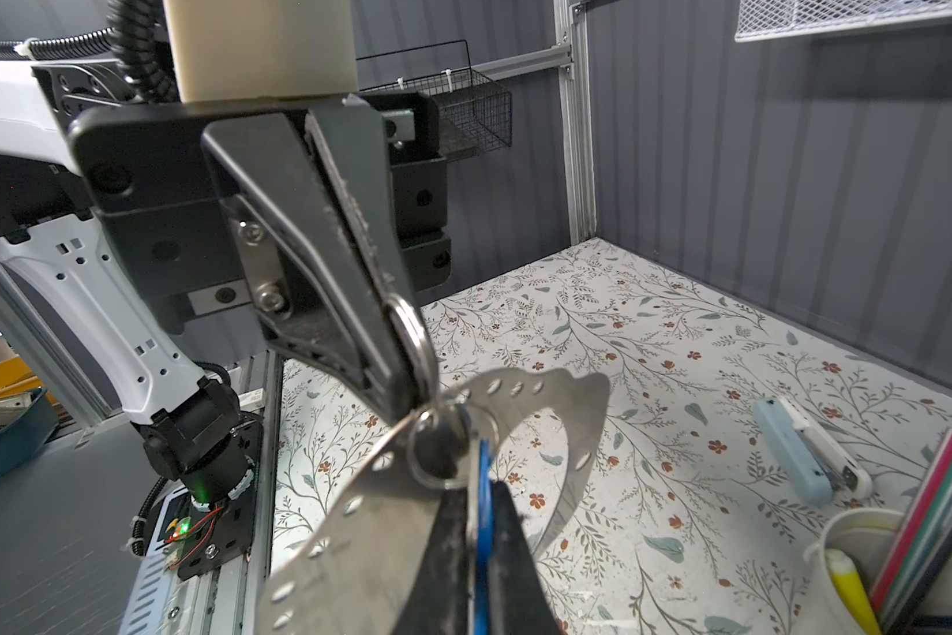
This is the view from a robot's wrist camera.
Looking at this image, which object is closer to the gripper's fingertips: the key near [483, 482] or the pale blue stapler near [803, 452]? key
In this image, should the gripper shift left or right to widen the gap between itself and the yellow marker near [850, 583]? left
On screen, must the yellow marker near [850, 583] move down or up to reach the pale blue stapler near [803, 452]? up
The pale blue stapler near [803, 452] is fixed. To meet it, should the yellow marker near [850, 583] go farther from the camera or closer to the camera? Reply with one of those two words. farther
